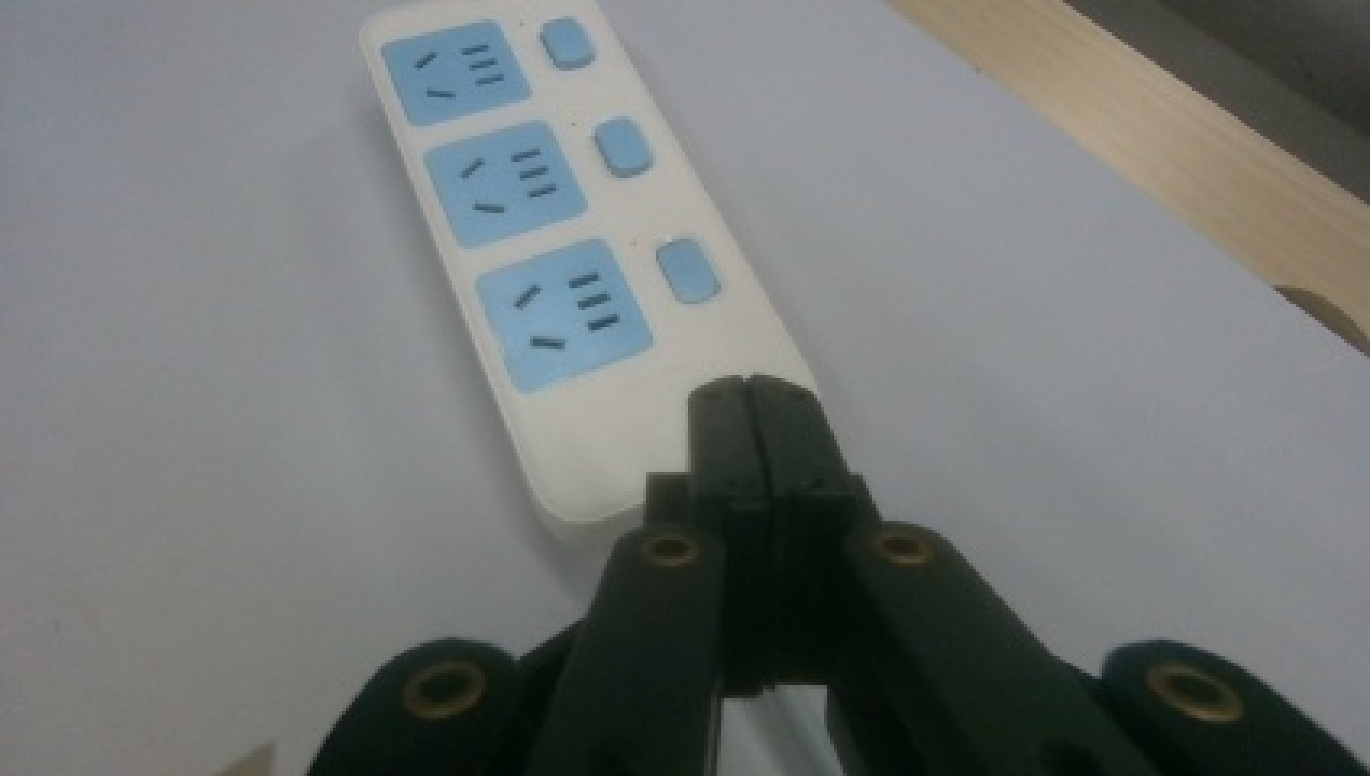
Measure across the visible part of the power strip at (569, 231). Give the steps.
Physical span ≈ 7.1 cm
Edges: (459, 296), (688, 163)
Span in the image = √((688 − 459)² + (296 − 163)²) = 265 px
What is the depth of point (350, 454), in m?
0.180
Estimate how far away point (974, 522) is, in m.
0.189
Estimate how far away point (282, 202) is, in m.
0.209
